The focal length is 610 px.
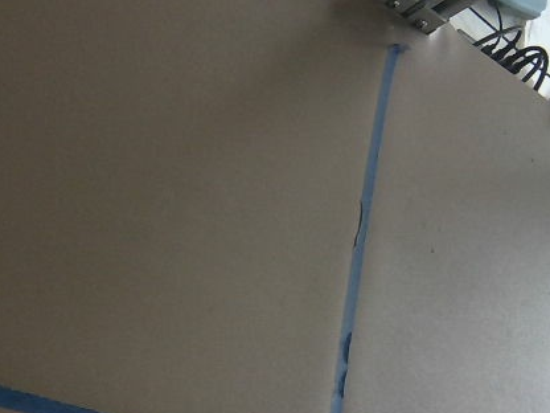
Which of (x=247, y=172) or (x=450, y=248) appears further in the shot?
(x=450, y=248)

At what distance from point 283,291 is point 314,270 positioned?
0.100 feet

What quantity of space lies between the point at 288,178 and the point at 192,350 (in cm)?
13.9

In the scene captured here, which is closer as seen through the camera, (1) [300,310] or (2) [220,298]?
(2) [220,298]

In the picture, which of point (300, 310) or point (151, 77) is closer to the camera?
point (151, 77)

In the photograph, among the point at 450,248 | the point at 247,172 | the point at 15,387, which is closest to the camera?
the point at 15,387

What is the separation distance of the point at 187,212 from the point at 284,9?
18.2 cm

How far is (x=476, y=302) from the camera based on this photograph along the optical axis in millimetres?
515

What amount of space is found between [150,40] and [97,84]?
5.0cm

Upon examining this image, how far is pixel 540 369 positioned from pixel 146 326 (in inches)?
14.44

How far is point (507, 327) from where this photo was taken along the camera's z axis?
1.739 feet

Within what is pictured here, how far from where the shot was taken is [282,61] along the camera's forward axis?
1.478ft

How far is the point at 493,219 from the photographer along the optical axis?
55.1 centimetres

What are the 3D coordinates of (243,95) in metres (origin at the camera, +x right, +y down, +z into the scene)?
(-0.021, -0.075, 0.424)

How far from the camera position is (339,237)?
1.460ft

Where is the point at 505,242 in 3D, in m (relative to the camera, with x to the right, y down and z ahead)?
(0.200, 0.032, 0.553)

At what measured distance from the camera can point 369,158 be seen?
0.48 m

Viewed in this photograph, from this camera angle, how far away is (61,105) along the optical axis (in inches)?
13.66

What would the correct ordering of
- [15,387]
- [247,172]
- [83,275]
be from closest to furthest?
[15,387] → [83,275] → [247,172]

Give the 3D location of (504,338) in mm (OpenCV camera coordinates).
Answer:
(190, 110, 525)

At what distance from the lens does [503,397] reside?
1.668 feet

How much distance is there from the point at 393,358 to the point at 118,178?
23.7 cm

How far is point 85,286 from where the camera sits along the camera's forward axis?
331 mm
